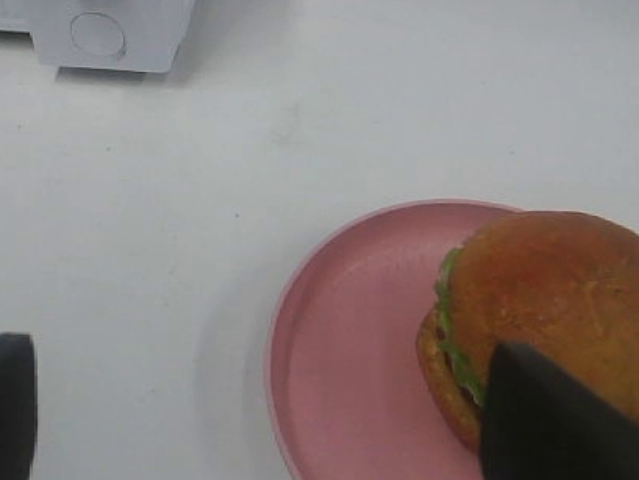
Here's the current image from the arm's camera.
Prompt: How much lateral travel brings the tool tip in line with the plate near (346, 390), in centimeters? Roughly is fine.
Response: Roughly 4 cm right for the plate near (346, 390).

Prompt: how far forward along the tool axis is the plate near (346, 390) relative to the finger tips
(Unit: centimeters) Roughly is fine.
Response: 21 cm along the approach axis.

